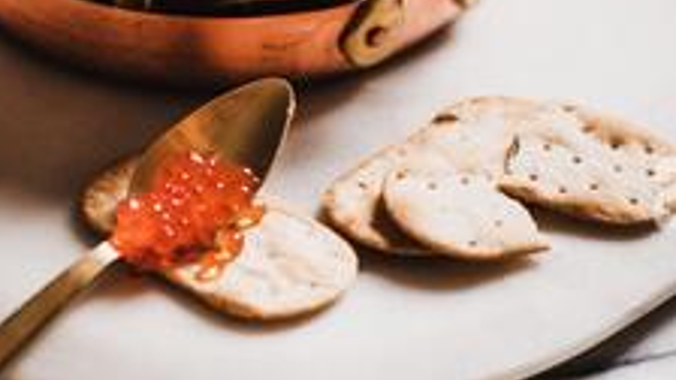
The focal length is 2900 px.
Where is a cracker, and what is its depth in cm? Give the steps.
Position in the image: (261, 266)
Opposite edges: (82, 203), (348, 288)
Size in pixels = √((348 − 82)² + (288 − 203)²) = 279 px
Physical size ≈ 5.4 cm
Distance = focal length × physical size / size in pixels = 2900 × 5.4 / 279 = 56.1 cm
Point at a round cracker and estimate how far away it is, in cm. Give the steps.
Position in the image: (460, 215)
Opposite edges: (384, 188), (547, 245)
Size in pixels = √((547 − 384)² + (245 − 188)²) = 173 px
Physical size ≈ 3.4 cm
Distance = focal length × physical size / size in pixels = 2900 × 3.4 / 173 = 57.0 cm
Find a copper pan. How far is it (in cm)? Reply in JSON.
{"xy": [224, 28], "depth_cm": 60.3}
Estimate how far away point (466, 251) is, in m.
0.56
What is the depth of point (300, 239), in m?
0.57
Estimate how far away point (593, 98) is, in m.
0.61
